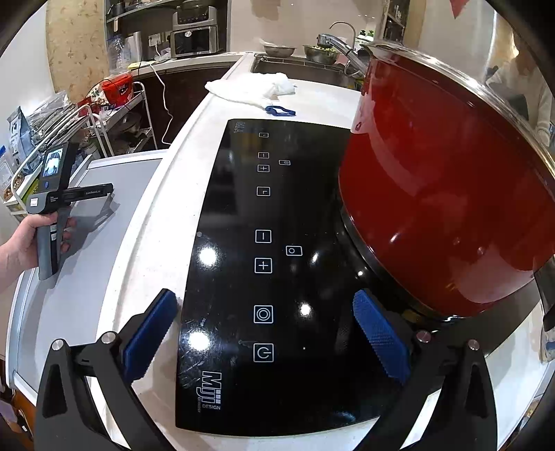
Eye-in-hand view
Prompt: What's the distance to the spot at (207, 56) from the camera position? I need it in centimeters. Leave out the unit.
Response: 79.2

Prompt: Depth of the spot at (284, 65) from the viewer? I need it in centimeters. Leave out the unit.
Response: 74.2

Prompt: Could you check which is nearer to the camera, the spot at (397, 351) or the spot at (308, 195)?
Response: spot at (397, 351)

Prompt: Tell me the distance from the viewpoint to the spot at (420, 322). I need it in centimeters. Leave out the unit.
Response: 9.6

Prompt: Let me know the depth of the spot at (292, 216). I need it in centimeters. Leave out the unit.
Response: 13.9

